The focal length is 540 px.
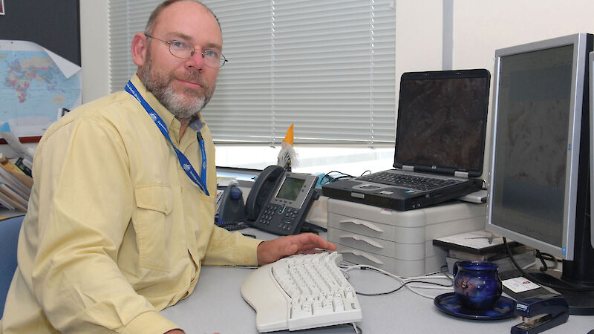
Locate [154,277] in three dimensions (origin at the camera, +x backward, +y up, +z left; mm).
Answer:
(-1186, -240, 310)

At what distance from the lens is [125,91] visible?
4.26 ft

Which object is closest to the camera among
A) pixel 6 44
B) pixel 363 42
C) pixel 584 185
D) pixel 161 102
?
pixel 584 185

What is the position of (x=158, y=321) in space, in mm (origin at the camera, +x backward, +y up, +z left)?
(-941, -268, 239)

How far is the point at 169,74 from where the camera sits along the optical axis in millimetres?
1375

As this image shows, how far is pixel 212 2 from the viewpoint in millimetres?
2549

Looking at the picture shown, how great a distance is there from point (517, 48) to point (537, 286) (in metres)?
0.54

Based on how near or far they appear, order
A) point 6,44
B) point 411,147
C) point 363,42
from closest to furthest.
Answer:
point 411,147 < point 363,42 < point 6,44

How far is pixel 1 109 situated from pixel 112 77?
1.91ft

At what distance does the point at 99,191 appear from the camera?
1.06 m

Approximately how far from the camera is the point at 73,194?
103cm

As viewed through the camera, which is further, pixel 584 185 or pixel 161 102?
pixel 161 102

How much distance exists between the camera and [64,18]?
9.70ft

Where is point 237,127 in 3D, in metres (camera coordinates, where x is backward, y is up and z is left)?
(-2.53, 0.18, 0.28)

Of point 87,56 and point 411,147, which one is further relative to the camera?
point 87,56

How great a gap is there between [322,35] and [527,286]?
134cm

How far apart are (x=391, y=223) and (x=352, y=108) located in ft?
2.81

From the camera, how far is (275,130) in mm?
2395

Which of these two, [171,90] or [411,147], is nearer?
[171,90]

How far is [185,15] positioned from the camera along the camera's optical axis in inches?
54.6

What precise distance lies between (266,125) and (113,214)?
140 cm

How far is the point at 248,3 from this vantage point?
7.99 ft

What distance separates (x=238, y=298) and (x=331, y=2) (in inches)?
53.4
